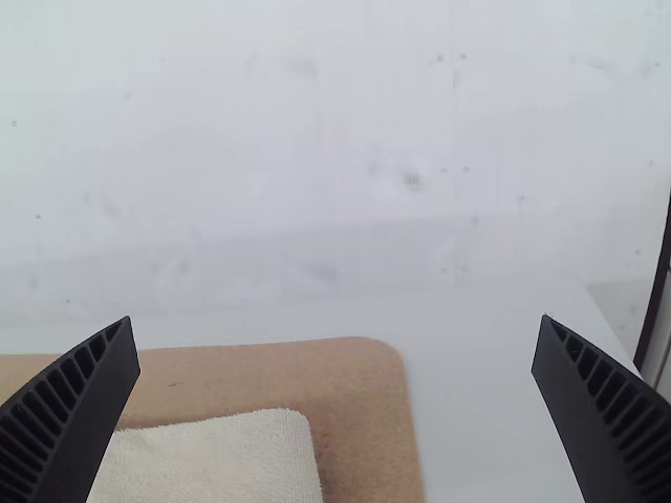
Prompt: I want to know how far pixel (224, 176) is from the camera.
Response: 74.8 cm

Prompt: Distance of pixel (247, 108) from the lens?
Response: 70.0 cm

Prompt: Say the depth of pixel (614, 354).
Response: 40.6 cm

